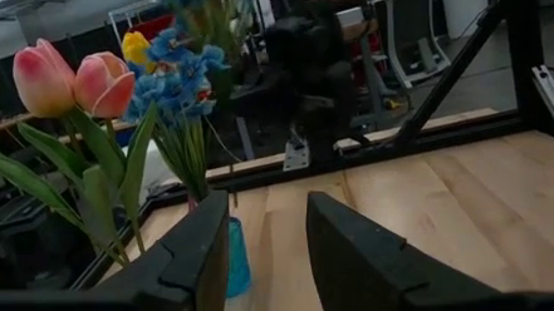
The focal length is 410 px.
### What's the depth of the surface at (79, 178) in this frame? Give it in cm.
Looks like 27.8 cm.

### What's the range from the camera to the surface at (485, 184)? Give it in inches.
I'd say 23.9 in.

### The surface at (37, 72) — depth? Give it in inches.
The surface at (37, 72) sits about 9.0 in away.

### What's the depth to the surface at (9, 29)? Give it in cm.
Looks like 479.6 cm.

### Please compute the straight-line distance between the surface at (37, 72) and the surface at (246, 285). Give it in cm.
Straight line: 36.0 cm.

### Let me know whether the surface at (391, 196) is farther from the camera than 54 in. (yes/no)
No.

